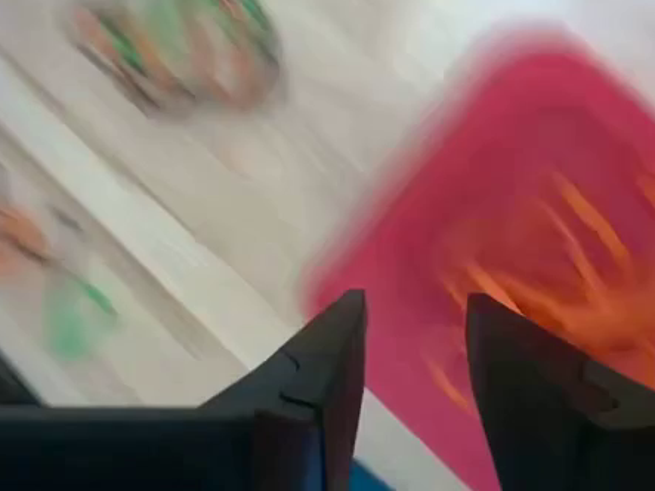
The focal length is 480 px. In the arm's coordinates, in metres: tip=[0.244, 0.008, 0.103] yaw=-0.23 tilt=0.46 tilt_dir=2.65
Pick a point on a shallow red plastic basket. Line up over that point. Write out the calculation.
Shallow red plastic basket: at (544, 119)
Where the gripper would land: (509, 215)
Offset right in the picture ≈ 0.011 m
Offset up in the picture ≈ 0.041 m
Picture right, in the arm's axes = (cos(yaw), sin(yaw)) = (cos(-0.23), sin(-0.23)) = (0.974, -0.228)
Picture up, in the arm's axes = (-sin(yaw), cos(yaw)) = (0.228, 0.974)
Move = offset right * picture right + offset up * picture up = 0.011 * (0.974, -0.228) + 0.041 * (0.228, 0.974) = (0.020, 0.037) m
New position = tip + move = (0.244, 0.008) + (0.020, 0.037) = (0.264, 0.045) m
Distance to move = sqrt(0.020^2 + 0.037^2) = 0.042 m
Lined up already (within 0.02 m)? 0.042 >= 0.02, so no
